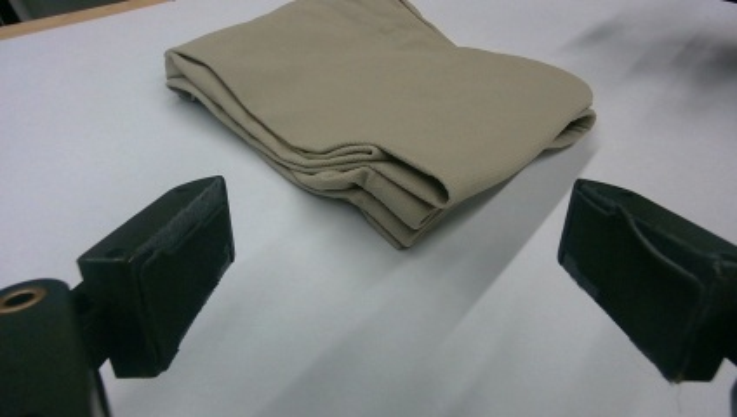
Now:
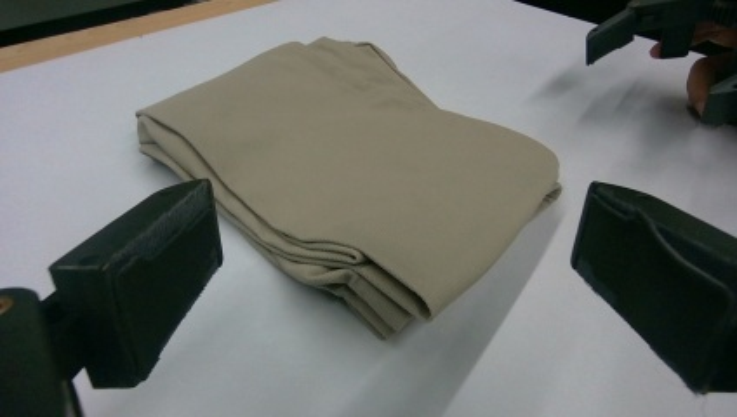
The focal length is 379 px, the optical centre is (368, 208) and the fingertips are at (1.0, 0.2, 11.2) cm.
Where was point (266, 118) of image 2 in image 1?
[290, 56]
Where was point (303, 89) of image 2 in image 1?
[327, 33]
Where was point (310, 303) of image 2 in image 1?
[326, 215]
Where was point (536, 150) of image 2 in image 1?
[565, 79]
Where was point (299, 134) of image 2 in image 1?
[322, 70]
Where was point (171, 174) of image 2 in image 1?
[196, 105]
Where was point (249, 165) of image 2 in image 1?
[271, 94]
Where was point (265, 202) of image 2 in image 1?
[284, 124]
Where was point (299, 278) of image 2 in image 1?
[316, 187]
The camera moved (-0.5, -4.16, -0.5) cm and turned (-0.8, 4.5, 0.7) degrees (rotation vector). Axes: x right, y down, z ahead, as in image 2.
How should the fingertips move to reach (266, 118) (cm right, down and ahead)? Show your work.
Match in image 1: (290, 56)
Lens distortion: small
Without the rotation = (290, 56) rotated by (0.8, -4.5, -0.7) degrees = (256, 48)
Parallax in y = 48 - 118 = -70 px
Pixels from centre = 48 - 208 = -160 px
Depth = (focal length * move down - pixels from centre * move ahead) / parallax = (379 * (-4.16) - (-160) * (-0.5)) / (-70) = (-1576.64 - 80) / (-70) = -1656.64 / (-70) = 23.7 cm
Right of the camera = (x - centre x) * depth / focal length = (266 - 368) * 23.7 / 379 = -6.4 cm
Down from the camera = (y - centre y) * depth / focal length = (118 - 208) * 23.7 / 379 = -5.6 cm
From the fingertips = (right, down, depth) - fingertips = (-6.4, -5.6, 23.7) - (1.0, 0.2, 11.2) = (-7.4, -5.8, 12.5) cm
Would the fingertips close on that exact spot? no
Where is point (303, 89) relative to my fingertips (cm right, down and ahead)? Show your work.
Match in image 1: (327, 33)
Lens distortion: small
Without the rotation = (327, 33) rotated by (0.8, -4.5, -0.7) degrees = (294, 25)
Parallax in y = 25 - 89 = -64 px
Pixels from centre = 25 - 208 = -183 px
Depth = (focal length * move down - pixels from centre * move ahead) / parallax = (379 * (-4.16) - (-183) * (-0.5)) / (-64) = (-1576.64 - 91.5) / (-64) = -1668.14 / (-64) = 26.1 cm
Right of the camera = (x - centre x) * depth / focal length = (303 - 368) * 26.1 / 379 = -4.5 cm
Down from the camera = (y - centre y) * depth / focal length = (89 - 208) * 26.1 / 379 = -8.2 cm
From the fingertips = (right, down, depth) - fingertips = (-4.5, -8.2, 26.1) - (1.0, 0.2, 11.2) = (-5.5, -8.4, 14.9) cm
Would the fingertips close on that exact spot? no
